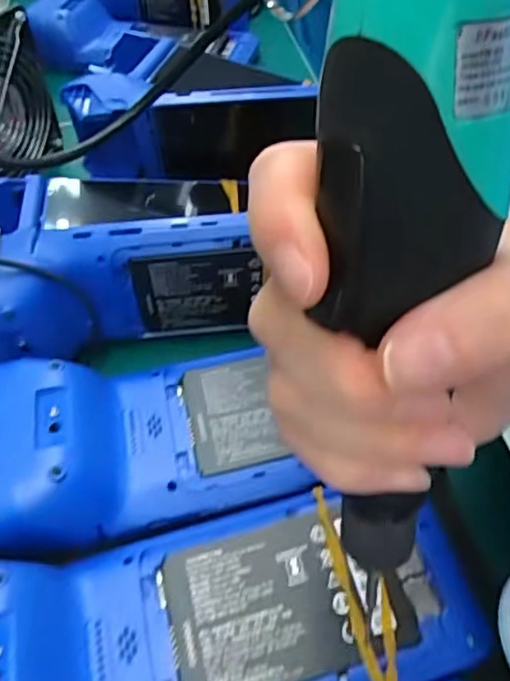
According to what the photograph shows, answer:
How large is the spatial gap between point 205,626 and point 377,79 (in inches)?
8.53

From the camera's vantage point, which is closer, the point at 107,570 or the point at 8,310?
the point at 107,570

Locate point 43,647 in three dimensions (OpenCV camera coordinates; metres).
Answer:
(-0.074, 0.106, 0.232)

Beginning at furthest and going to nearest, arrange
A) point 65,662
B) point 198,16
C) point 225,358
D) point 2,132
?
point 198,16, point 2,132, point 225,358, point 65,662

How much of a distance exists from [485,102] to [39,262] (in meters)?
0.251

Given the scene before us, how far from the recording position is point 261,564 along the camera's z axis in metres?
0.265

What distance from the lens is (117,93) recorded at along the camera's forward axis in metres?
0.400

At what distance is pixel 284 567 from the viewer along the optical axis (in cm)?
26.4

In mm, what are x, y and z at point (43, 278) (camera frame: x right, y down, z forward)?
(-106, -32, 308)

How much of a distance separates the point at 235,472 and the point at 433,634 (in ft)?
0.336

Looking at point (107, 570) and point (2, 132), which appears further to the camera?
point (2, 132)

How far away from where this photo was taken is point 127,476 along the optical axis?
28.6 centimetres

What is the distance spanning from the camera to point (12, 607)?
232mm

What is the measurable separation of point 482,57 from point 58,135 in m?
0.445

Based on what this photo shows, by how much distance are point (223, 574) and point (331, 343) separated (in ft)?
0.526

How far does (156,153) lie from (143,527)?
254 mm

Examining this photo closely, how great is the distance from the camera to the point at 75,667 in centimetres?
24.0

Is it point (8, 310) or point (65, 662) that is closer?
point (65, 662)

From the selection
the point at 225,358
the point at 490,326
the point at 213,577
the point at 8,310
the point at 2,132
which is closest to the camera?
the point at 490,326

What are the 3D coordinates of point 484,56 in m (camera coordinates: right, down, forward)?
(0.041, -0.051, 0.104)

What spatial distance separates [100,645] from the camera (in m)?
0.248

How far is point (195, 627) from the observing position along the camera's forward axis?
252 millimetres

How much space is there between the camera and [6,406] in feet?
0.919
